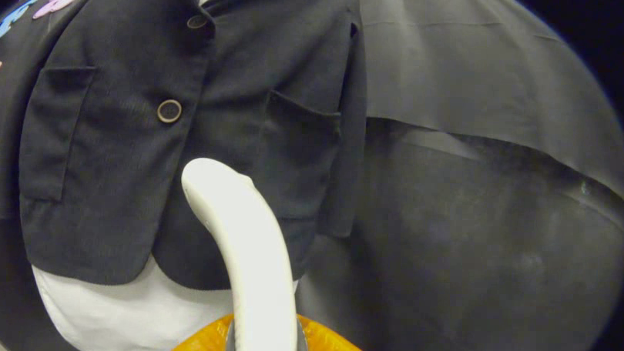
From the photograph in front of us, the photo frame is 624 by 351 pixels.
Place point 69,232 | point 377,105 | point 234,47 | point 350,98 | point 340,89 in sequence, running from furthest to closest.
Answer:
point 377,105
point 350,98
point 340,89
point 234,47
point 69,232

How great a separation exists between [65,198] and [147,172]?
0.087 metres

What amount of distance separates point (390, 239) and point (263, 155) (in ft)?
1.279

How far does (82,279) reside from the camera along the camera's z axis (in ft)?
0.434

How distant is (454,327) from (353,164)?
1.335ft

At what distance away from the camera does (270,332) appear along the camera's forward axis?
0.280 ft

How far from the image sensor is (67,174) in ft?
0.443

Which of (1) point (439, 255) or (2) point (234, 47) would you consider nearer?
(2) point (234, 47)

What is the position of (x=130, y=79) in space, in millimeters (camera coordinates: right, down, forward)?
(-158, -115, 168)

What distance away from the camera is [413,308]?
0.416 metres

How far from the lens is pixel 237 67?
21.5 cm

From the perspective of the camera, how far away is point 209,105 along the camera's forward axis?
206 millimetres

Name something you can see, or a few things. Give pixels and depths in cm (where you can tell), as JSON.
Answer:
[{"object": "dark buttoned jacket", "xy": [172, 114], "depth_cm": 18.8}, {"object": "white shirt", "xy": [125, 313]}, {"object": "garment steamer", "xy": [250, 276], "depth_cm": 10.3}]

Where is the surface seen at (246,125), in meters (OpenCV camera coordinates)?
(-0.059, -0.056, 0.226)

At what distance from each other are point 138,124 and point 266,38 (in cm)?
16.4

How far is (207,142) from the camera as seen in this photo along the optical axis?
8.29 inches

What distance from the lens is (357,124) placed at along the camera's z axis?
0.336m

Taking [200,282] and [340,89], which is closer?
[200,282]
